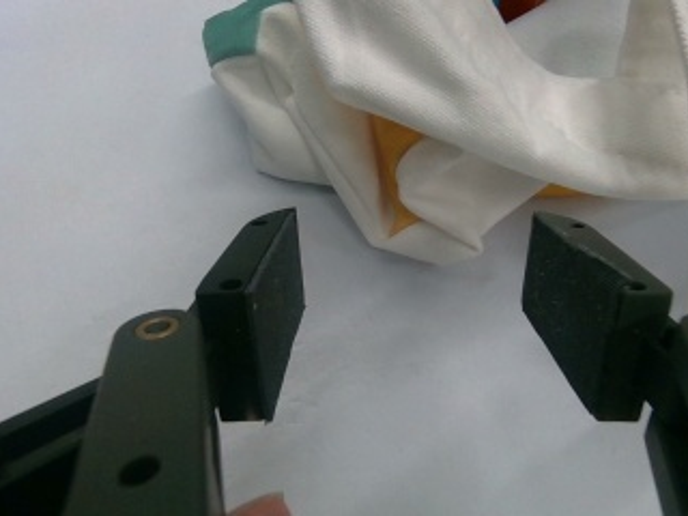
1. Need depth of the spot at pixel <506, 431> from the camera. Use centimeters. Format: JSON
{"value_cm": 14.4}
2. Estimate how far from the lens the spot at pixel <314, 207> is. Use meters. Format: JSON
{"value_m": 0.187}
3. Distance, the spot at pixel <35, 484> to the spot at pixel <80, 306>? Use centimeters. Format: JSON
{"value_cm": 10.6}
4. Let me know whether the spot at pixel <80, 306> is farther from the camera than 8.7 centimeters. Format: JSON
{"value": true}
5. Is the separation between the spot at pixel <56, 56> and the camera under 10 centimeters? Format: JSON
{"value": false}
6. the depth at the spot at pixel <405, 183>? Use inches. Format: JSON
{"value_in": 5.5}
